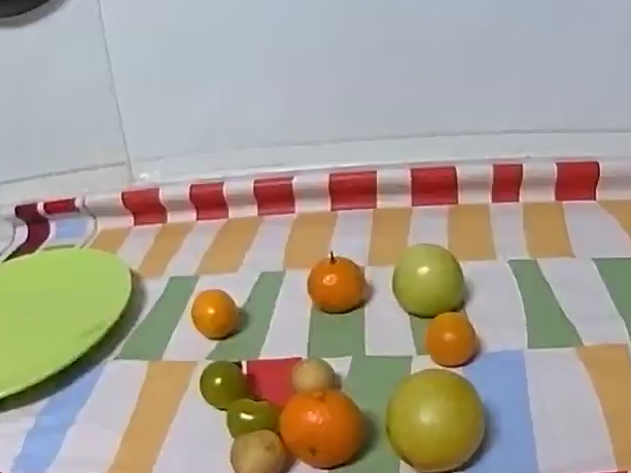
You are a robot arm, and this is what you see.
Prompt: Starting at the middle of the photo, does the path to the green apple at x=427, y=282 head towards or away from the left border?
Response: away from

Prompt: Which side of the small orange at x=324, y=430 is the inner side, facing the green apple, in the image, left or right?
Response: right

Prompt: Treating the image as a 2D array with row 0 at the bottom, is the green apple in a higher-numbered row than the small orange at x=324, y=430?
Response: yes

